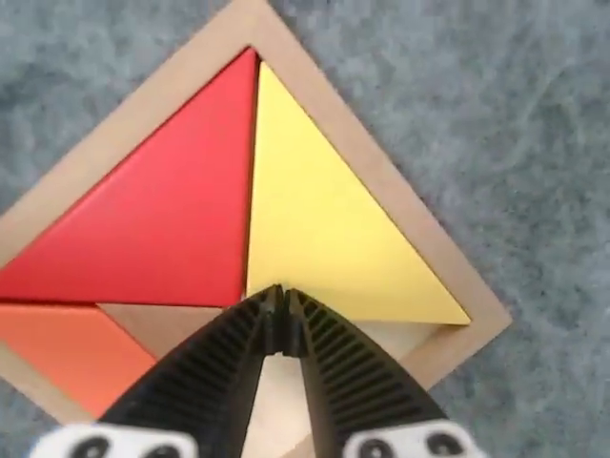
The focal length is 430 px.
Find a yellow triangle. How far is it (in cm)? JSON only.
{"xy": [324, 229], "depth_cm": 13.1}
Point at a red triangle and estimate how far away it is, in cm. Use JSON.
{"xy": [162, 219], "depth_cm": 12.5}
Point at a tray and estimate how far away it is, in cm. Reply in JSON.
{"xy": [381, 181], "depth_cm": 12.6}
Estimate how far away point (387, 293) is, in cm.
13.7
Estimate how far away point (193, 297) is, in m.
0.131
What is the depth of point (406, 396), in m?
0.086
